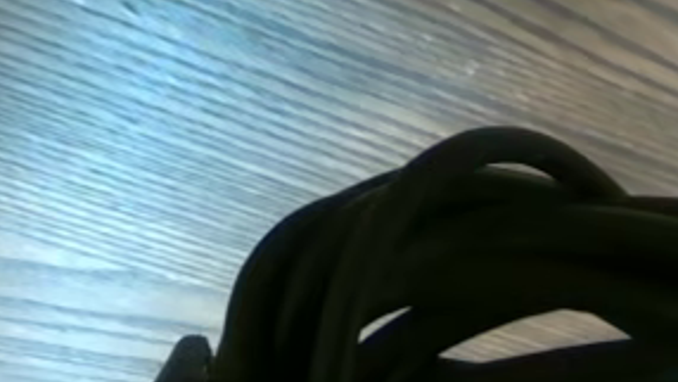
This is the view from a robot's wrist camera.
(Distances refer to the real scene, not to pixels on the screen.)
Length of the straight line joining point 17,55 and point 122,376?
12.2cm
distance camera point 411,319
9.7cm
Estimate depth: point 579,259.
9.6cm
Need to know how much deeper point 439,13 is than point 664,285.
6.3cm
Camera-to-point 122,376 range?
24.9cm
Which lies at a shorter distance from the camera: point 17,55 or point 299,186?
Point 17,55
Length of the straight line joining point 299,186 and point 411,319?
9.9cm
